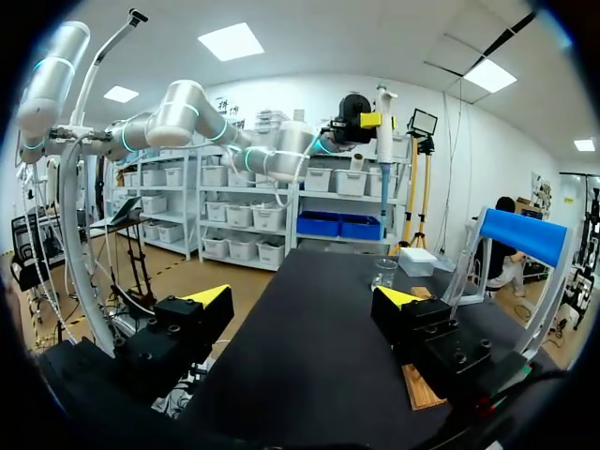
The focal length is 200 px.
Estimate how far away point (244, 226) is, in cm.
205.3
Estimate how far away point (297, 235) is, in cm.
201.1
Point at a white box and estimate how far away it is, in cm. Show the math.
Pixel: (351, 182)
Opposite edges: (335, 181), (364, 184)
Size in the image = √((364 − 335)² + (184 − 181)²) = 29 px
True size ≈ 27.6 cm
Depth = focal length × true size ÷ size in the image = 200 × 27.6 ÷ 29 = 190.3 cm
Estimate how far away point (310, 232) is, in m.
1.959
